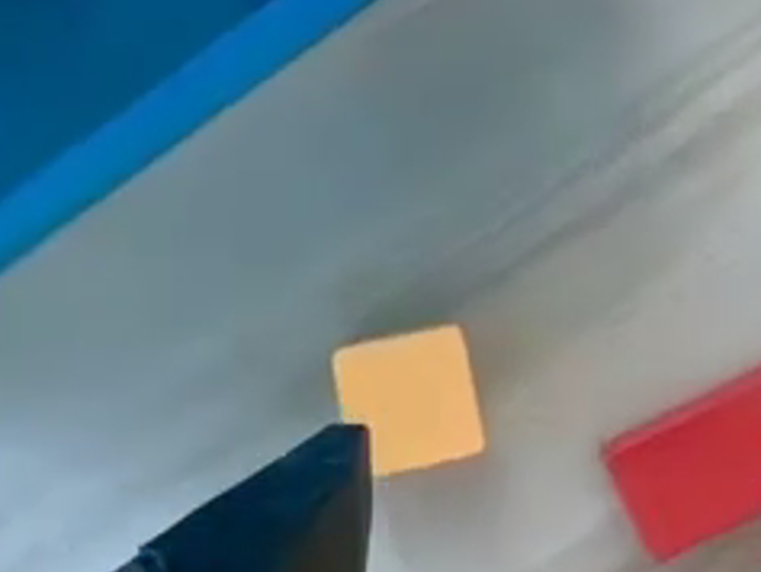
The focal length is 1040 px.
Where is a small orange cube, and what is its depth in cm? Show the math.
Position in the image: (412, 393)
Edges: (394, 334), (423, 469)
Size in pixels = sqrt((423 - 394)**2 + (469 - 334)**2) = 138 px
Actual size ~ 3.1 cm
Distance from the camera = focal length * actual size / size in pixels = 1040 * 3.1 / 138 = 23.4 cm
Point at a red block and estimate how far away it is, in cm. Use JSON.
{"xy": [736, 448], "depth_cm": 25.1}
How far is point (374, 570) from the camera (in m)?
0.260
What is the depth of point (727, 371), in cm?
26.4
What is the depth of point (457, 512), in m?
0.261
